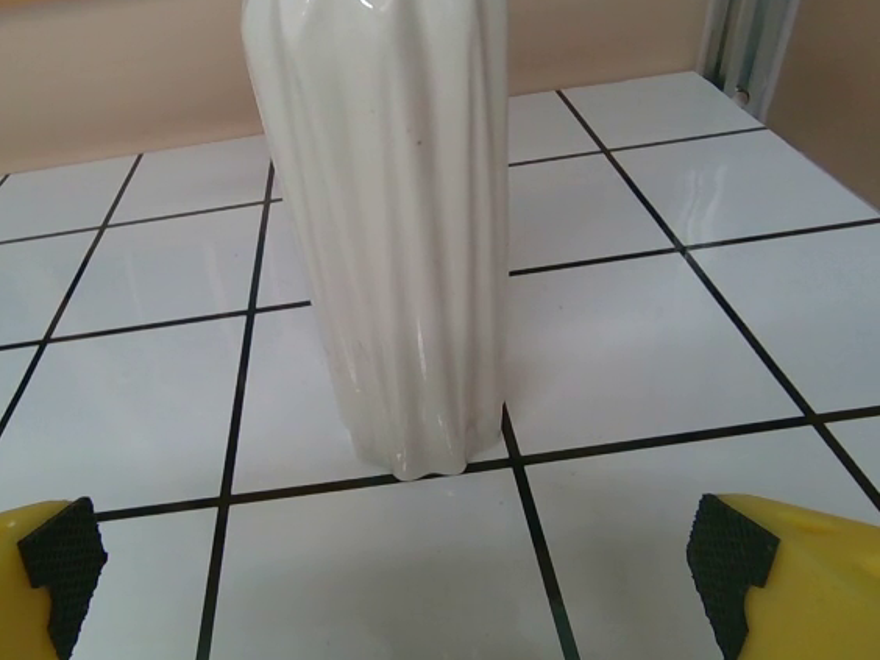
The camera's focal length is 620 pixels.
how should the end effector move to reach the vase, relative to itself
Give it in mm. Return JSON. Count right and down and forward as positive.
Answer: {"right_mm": 0, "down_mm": -31, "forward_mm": 65}
